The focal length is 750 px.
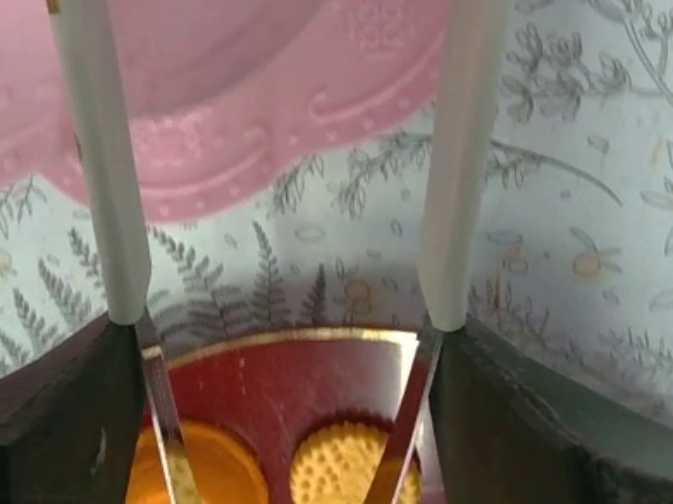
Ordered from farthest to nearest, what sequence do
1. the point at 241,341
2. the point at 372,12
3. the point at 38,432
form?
the point at 241,341, the point at 372,12, the point at 38,432

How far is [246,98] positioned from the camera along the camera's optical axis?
245mm

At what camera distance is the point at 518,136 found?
24.7 centimetres

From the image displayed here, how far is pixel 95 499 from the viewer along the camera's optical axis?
108 millimetres

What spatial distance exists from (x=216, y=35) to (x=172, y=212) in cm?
11.3

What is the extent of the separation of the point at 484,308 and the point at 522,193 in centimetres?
4.3

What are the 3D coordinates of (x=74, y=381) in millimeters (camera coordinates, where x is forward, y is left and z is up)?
(99, 35, -17)

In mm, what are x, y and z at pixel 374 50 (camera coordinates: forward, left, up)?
(229, -11, 62)

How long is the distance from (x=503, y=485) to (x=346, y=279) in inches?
6.91

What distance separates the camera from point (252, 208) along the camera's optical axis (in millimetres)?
265

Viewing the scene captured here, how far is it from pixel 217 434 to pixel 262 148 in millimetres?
115

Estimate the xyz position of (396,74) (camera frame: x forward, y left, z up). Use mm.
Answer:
(228, -18, 54)

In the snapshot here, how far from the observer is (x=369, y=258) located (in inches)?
10.49

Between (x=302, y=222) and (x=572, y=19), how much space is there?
4.34 inches

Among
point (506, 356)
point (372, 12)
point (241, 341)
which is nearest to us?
point (506, 356)

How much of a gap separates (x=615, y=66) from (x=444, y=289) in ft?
0.440

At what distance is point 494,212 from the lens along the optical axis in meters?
0.256

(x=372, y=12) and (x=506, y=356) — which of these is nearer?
(x=506, y=356)

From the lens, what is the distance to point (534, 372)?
106 mm

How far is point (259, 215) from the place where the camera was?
0.266 metres

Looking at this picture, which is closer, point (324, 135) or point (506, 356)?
point (506, 356)

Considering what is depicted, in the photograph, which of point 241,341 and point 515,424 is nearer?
point 515,424

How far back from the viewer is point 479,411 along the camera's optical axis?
10.7 centimetres
